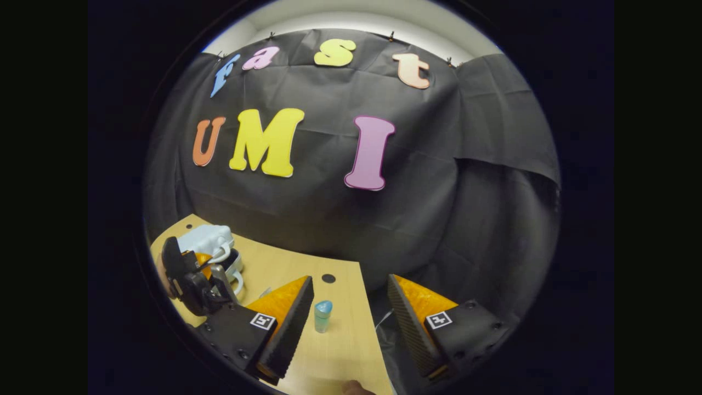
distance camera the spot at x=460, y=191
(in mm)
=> About 758 millimeters.
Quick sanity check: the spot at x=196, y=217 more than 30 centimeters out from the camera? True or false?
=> True.
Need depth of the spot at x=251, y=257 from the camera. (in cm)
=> About 67.8 centimeters.
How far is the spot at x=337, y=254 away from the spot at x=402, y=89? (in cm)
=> About 91.4 centimeters.
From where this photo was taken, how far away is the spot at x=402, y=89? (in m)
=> About 0.588 meters.
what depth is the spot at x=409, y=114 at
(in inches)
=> About 24.6 inches.
